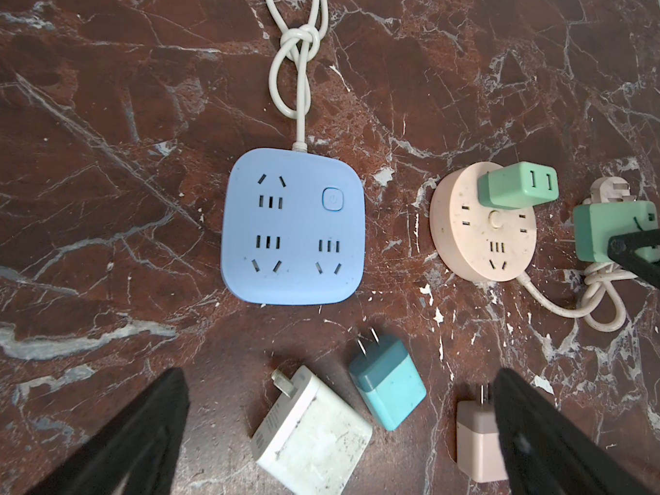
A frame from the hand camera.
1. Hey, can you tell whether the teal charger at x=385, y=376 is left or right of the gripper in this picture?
right
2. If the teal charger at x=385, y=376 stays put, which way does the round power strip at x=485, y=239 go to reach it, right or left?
left
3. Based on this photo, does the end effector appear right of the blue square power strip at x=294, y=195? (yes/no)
yes
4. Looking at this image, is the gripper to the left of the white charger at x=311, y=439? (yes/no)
no
